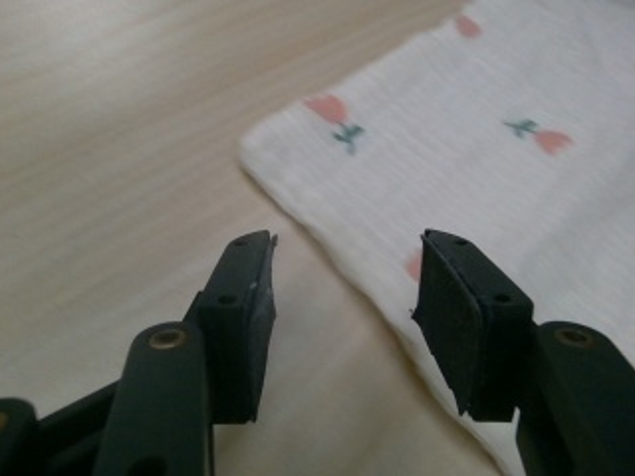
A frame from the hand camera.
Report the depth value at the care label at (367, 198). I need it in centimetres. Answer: I don't see the care label anywhere in the frame.
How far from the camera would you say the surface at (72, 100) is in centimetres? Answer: 15.1cm
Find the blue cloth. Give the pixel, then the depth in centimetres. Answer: I don't see the blue cloth anywhere in the frame.
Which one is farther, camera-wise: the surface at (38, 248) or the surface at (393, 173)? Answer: the surface at (393, 173)
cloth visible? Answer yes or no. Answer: yes
